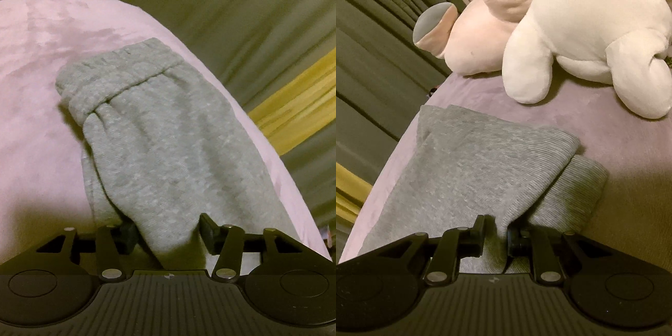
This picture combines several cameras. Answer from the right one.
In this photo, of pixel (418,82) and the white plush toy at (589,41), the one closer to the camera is the white plush toy at (589,41).
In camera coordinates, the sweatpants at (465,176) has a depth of 167 mm.
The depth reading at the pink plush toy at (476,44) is 247 mm.
